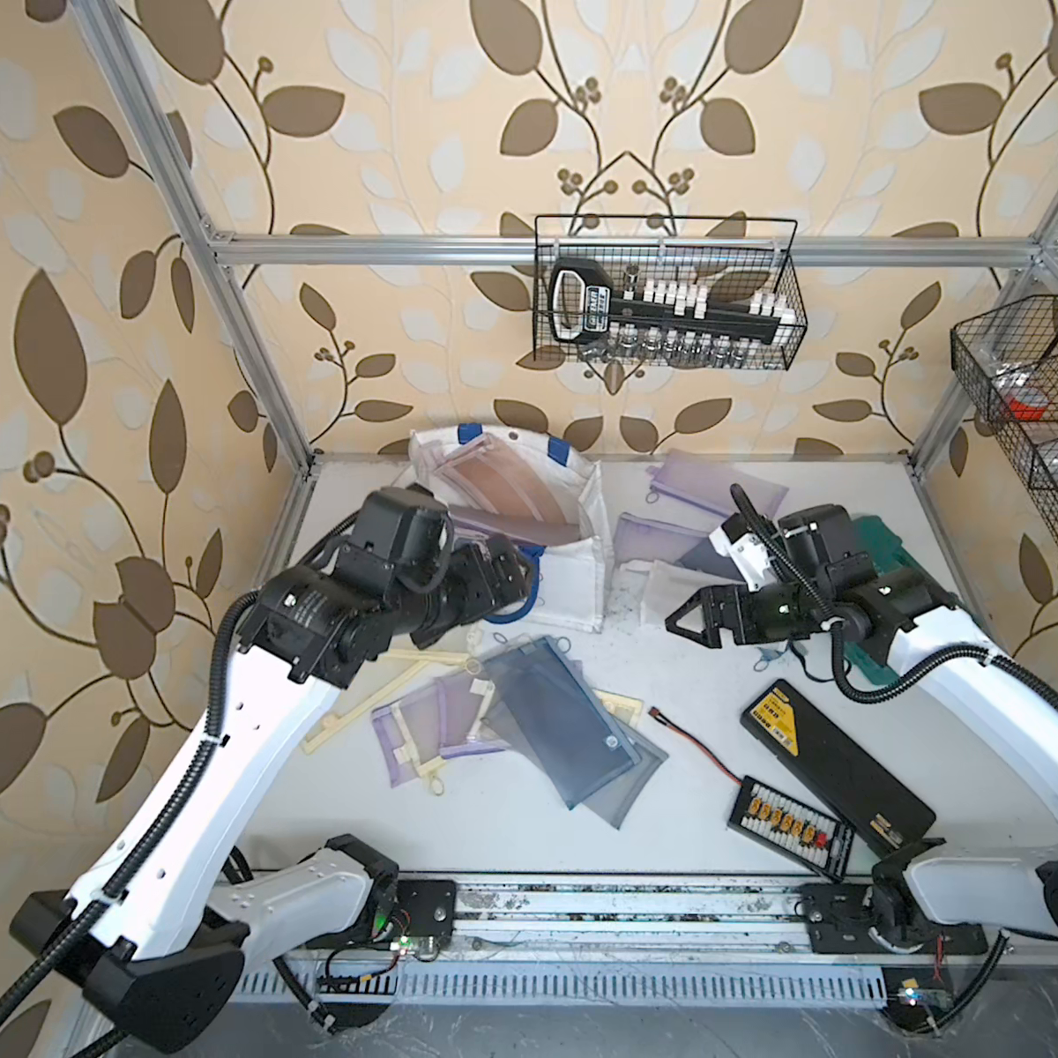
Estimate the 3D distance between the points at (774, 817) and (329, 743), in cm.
59.7
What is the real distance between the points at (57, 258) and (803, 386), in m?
1.066
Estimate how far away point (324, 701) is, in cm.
44.4
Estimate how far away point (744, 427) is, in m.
1.212
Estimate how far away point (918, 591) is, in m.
0.570
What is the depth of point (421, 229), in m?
0.933
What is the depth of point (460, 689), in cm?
92.5
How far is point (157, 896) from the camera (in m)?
0.378
